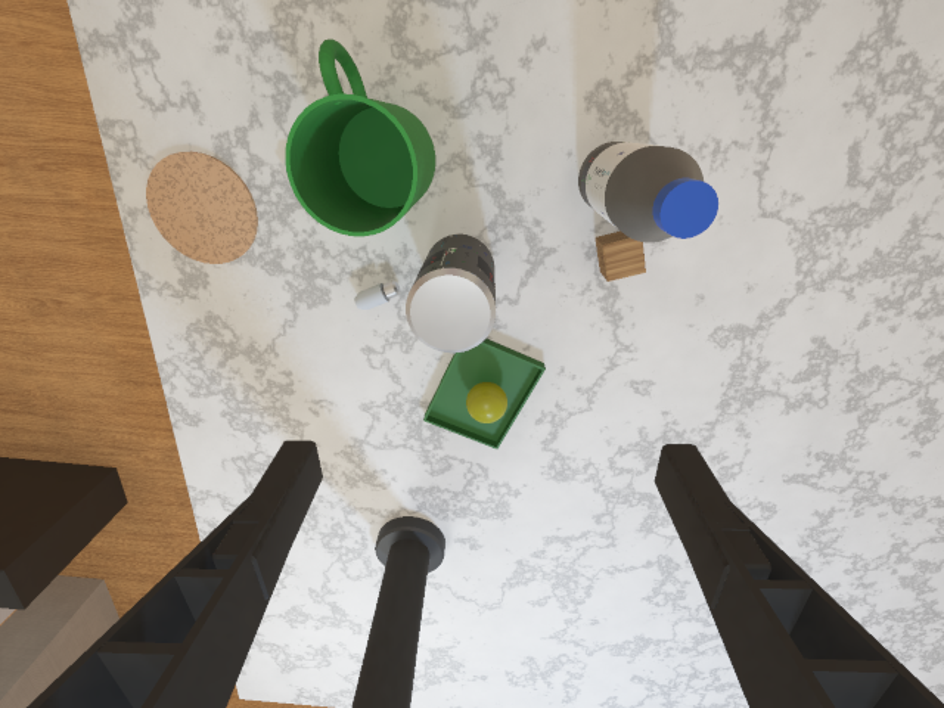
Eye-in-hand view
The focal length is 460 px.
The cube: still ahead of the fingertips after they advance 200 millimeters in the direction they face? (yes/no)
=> yes
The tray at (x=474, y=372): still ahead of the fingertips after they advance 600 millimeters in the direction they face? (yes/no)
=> no
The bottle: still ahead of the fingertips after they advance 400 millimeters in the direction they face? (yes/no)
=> no
